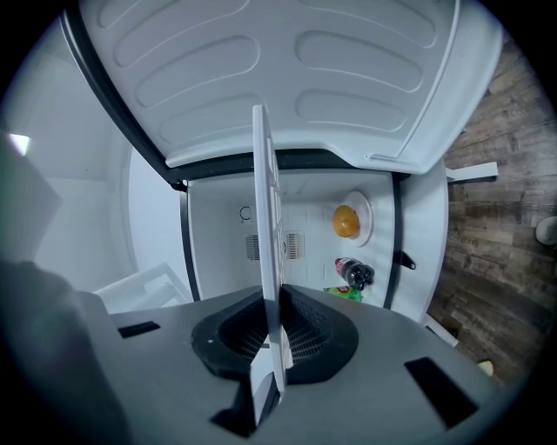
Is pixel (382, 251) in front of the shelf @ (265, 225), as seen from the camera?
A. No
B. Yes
A. No
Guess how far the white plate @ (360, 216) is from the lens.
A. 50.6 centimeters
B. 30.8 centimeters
B. 30.8 centimeters
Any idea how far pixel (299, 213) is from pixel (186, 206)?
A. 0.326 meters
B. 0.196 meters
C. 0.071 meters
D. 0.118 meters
A. 0.326 meters
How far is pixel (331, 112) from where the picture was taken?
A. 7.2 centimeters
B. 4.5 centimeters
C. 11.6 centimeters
C. 11.6 centimeters
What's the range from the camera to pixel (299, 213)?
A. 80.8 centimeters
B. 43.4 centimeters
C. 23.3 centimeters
B. 43.4 centimeters
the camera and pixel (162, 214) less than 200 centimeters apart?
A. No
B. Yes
B. Yes
